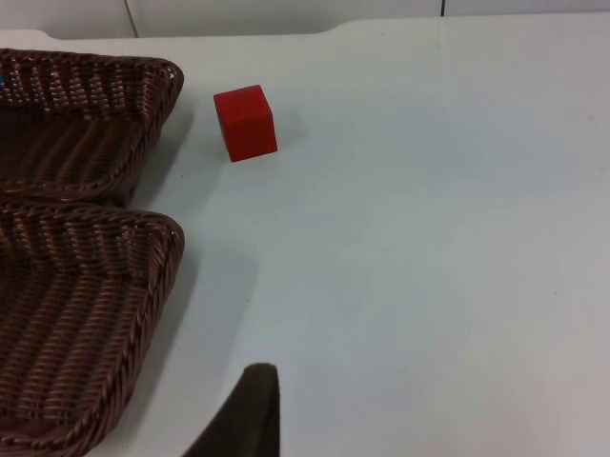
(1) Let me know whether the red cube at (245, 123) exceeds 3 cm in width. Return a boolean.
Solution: True
